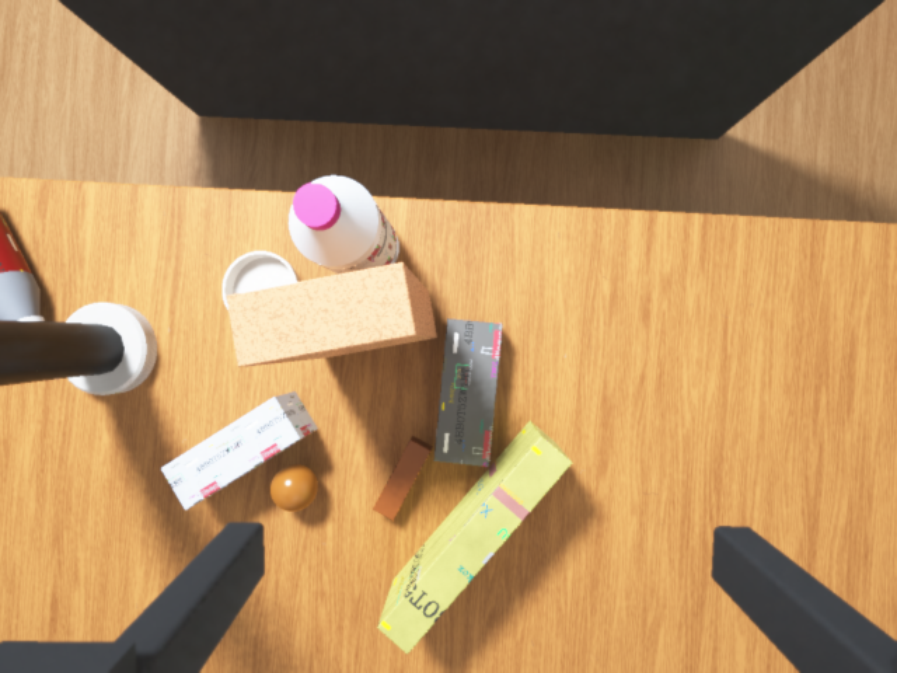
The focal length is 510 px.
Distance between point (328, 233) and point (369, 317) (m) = 0.089
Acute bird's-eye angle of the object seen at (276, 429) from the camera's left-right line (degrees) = 32
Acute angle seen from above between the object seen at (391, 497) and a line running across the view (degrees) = 62
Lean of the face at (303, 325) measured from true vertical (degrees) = 90
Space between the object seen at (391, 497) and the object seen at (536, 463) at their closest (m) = 0.039
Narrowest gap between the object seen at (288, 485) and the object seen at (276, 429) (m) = 0.015
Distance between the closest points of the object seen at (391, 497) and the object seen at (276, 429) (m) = 0.085
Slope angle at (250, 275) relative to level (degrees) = 0
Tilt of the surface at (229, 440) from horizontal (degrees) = 0
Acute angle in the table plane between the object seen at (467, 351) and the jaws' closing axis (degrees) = 85
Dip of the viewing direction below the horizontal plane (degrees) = 87
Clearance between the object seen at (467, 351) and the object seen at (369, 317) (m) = 0.010
